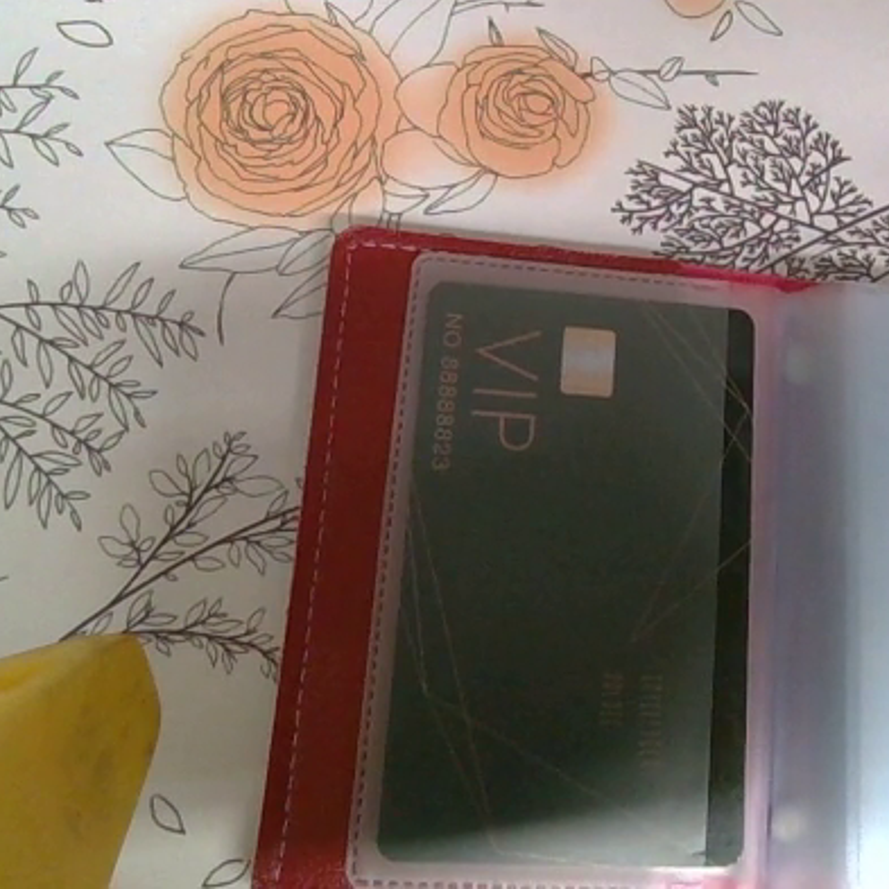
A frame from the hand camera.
- the red card holder near (306, 826) side-to-side offset from the jaws: Left 4 centimetres.
- viewer distance to the dark credit card near (568, 691): 13 centimetres.
- hand-cam up/down offset from the tool axis to the dark credit card near (568, 691): Down 3 centimetres.
- distance, fingertips to the wallet near (688, 555): 5 centimetres.
- Wrist camera up/down from the gripper's centerline toward the red card holder near (306, 826): Down.
